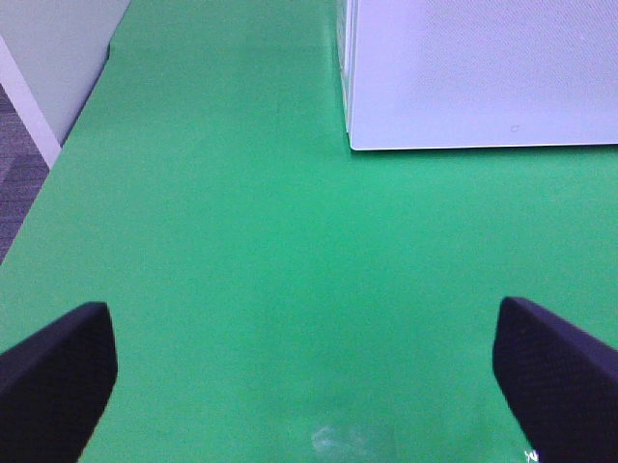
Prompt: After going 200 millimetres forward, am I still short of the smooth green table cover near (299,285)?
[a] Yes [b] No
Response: [a]

